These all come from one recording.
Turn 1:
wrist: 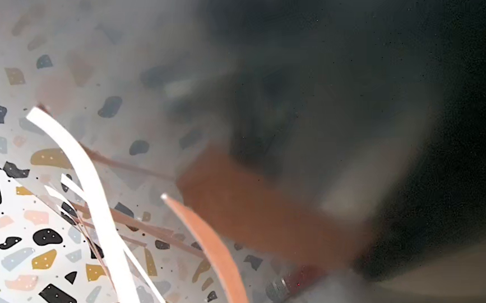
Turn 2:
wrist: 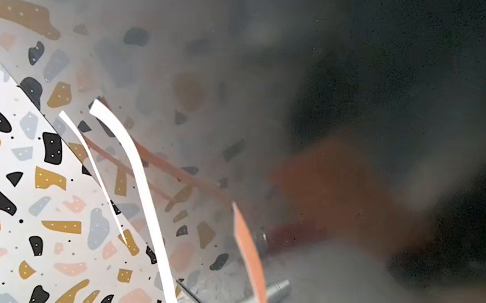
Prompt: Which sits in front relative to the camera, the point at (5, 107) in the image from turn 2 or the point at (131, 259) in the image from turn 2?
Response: The nearer to the camera, of the point at (5, 107) in the image from turn 2 and the point at (131, 259) in the image from turn 2, is the point at (5, 107) in the image from turn 2.

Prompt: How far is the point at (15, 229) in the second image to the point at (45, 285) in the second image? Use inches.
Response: The distance separating the point at (15, 229) in the second image and the point at (45, 285) in the second image is roughly 3.8 inches.

